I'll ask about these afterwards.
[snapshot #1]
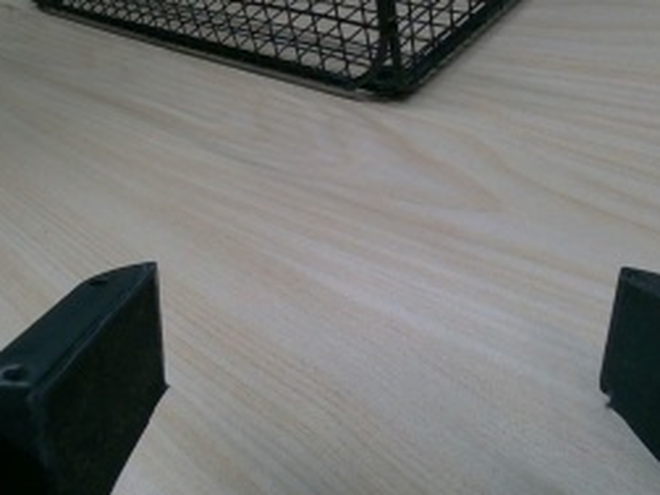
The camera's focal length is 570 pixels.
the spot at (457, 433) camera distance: 13 centimetres
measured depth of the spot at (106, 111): 27 centimetres
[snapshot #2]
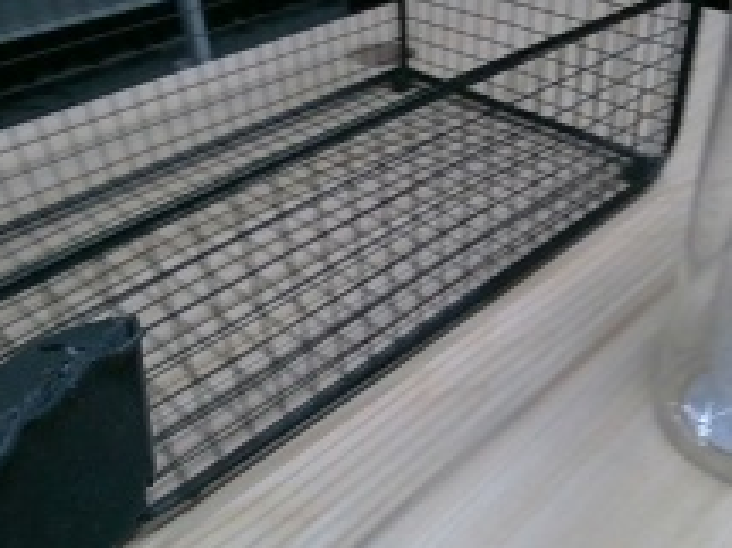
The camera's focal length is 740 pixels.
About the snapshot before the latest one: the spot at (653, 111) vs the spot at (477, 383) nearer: the spot at (477, 383)
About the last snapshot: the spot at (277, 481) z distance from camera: 25 centimetres
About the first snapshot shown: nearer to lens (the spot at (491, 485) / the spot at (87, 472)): the spot at (87, 472)
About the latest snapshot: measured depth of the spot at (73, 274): 35 centimetres
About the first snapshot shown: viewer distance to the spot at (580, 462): 12 centimetres
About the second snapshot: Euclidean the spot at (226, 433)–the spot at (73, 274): 13 centimetres
